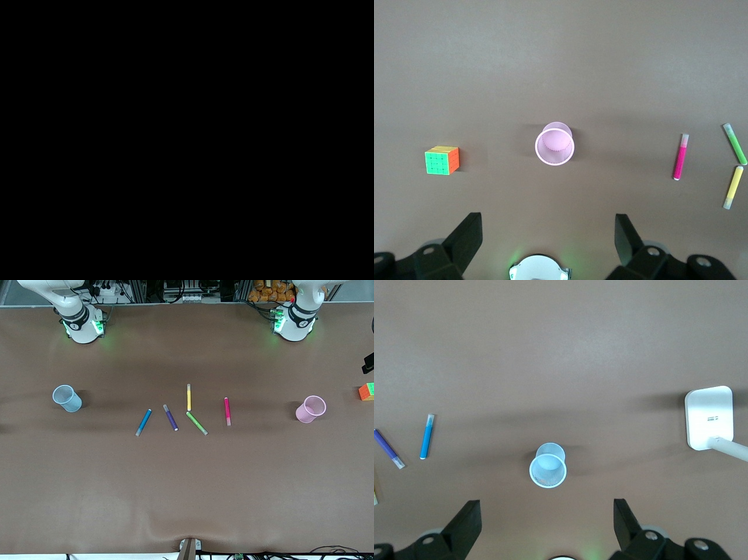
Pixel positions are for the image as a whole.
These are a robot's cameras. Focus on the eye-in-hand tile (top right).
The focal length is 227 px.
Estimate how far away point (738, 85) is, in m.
0.57
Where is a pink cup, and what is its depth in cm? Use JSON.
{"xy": [554, 144], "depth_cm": 61.4}
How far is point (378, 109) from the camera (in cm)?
60.8
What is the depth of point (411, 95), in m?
0.60
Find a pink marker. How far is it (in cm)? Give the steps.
Pixel: (680, 156)
Opposite edges: (676, 180), (685, 133)
Apparent size = √((685 - 676)² + (180 - 133)²) = 48 px
Actual size ≈ 13.2 cm
Distance from the camera = focal length × actual size / apparent size = 227 × 13.2 / 48 = 62.4 cm
